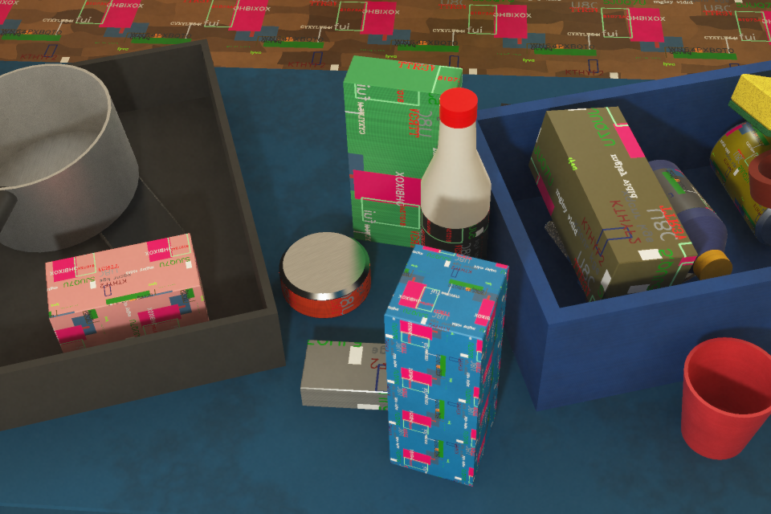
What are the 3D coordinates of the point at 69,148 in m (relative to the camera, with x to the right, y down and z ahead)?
(-0.334, -0.114, 1.130)

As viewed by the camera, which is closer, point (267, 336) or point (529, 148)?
point (267, 336)

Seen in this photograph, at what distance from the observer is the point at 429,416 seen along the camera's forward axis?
817 mm

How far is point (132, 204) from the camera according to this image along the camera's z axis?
108.5 cm

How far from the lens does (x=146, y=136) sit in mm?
1168

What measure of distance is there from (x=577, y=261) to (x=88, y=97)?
526mm

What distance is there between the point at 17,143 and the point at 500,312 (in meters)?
0.607

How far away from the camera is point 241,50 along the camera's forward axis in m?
2.640

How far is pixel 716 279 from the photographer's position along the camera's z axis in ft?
2.811

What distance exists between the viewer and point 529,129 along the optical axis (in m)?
1.018

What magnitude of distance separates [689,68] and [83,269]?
1946 mm

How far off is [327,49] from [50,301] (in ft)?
5.946

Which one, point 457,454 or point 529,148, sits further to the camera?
point 529,148

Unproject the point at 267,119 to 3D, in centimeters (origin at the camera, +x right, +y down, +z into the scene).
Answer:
(-13.1, -15.3, 118.6)

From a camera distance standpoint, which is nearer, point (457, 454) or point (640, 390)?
point (457, 454)

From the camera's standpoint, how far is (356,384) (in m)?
0.910

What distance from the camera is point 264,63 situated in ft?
8.535
